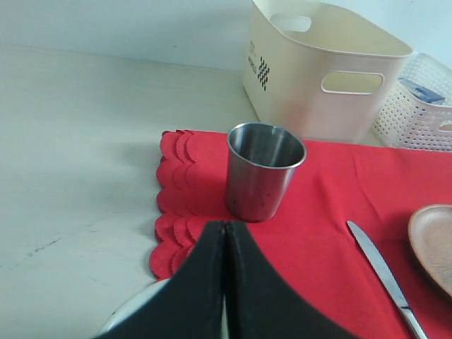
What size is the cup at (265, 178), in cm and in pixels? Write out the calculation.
Real size ≈ 9.7 cm
Endpoints: (264, 219), (267, 124)
Size in the image = sqrt((267 - 264)^2 + (219 - 124)^2) = 95 px
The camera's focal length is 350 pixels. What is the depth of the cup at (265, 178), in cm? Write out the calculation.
Depth = focal length * real size / size in the image = 350 * 9.7 / 95 = 35.7 cm
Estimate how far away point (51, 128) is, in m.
0.438
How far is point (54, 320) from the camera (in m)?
0.257
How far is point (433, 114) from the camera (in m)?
0.453
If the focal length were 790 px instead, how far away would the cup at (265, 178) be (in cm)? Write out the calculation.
Depth = focal length * real size / size in the image = 790 * 9.7 / 95 = 80.7 cm
